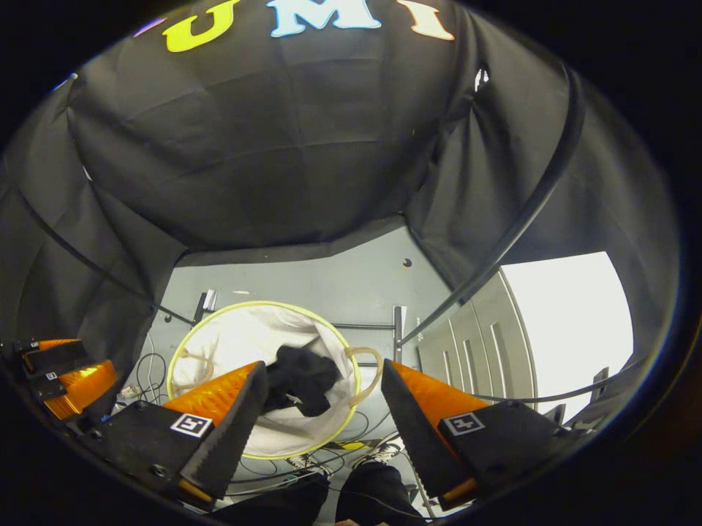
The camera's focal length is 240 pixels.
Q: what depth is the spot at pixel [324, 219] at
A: 1078 millimeters
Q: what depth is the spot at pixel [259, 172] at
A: 761 millimeters
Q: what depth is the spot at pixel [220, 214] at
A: 853 millimeters
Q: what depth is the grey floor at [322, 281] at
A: 1077 millimeters
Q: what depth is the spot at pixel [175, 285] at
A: 923 millimeters
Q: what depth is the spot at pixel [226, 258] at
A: 1051 millimeters
